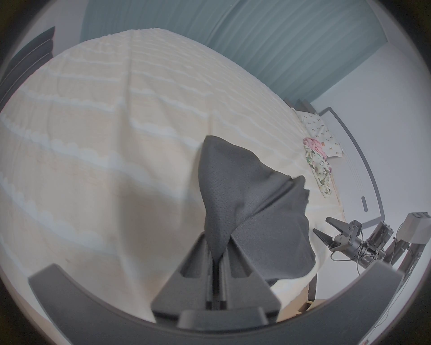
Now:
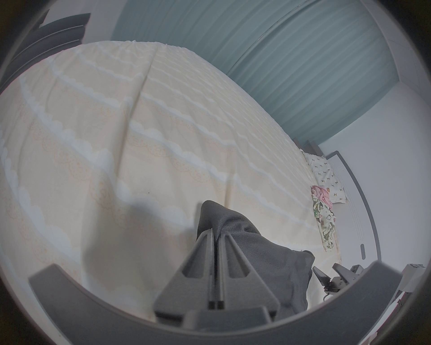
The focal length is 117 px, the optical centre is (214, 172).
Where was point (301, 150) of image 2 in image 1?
[292, 109]
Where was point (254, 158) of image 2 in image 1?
[233, 105]
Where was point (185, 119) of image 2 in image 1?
[168, 81]
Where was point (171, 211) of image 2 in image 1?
[166, 131]
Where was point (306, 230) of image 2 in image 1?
[297, 169]
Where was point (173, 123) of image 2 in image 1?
[160, 84]
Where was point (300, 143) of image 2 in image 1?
[292, 103]
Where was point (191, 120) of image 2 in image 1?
[173, 82]
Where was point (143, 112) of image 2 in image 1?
[136, 81]
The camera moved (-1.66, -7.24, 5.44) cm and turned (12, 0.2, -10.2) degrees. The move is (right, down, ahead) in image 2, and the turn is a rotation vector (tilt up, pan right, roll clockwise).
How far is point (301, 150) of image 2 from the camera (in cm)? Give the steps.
Match in image 1: (292, 109)
Lens distortion: too large to triangulate
Depth ≈ 124.7 cm
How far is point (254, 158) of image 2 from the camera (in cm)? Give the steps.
Match in image 1: (233, 105)
Lens distortion: too large to triangulate
Depth ≈ 26.4 cm
